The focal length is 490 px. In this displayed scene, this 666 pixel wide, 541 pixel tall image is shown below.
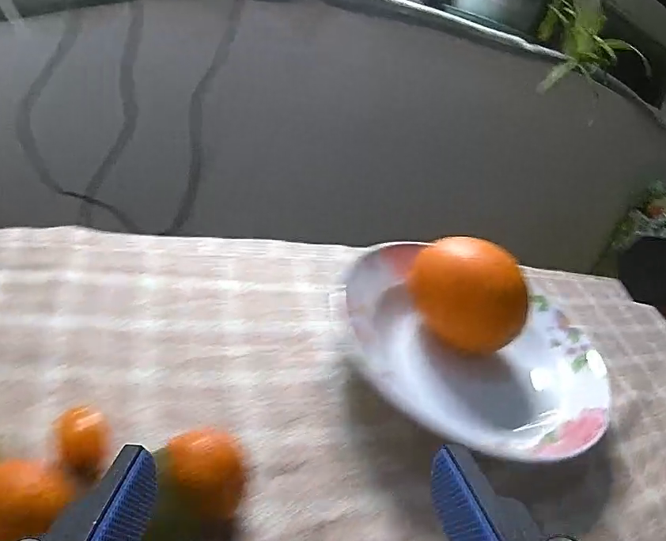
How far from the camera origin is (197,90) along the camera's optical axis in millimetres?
526

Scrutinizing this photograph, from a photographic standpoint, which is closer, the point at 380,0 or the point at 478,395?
the point at 478,395

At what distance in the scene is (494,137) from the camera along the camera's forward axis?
685 millimetres

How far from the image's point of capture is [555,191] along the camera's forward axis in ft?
2.57

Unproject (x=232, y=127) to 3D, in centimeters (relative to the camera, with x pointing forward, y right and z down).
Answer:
(57.1, -12.0, -17.7)

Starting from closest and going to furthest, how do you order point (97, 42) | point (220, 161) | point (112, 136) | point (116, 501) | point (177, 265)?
point (116, 501), point (177, 265), point (97, 42), point (112, 136), point (220, 161)

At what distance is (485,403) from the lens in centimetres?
26.2

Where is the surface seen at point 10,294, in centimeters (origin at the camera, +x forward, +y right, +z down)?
(23.8, -18.7, 1.0)

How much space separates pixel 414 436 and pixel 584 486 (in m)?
0.11

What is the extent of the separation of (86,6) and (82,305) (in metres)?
0.38

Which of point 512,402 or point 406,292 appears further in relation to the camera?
point 406,292

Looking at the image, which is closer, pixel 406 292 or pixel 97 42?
pixel 406 292

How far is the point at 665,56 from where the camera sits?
1567 mm

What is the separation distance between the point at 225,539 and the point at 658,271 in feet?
0.57

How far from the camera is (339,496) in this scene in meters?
0.20

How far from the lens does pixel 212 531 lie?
165 mm

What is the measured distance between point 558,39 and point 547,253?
1.375ft

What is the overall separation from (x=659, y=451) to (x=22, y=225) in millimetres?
710

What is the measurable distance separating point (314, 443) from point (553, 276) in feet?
1.06

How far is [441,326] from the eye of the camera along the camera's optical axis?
275mm

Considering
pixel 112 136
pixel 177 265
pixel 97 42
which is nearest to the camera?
pixel 177 265

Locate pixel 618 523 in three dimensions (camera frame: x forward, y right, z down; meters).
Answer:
(0.211, 0.164, 0.134)

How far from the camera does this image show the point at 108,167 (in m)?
0.53
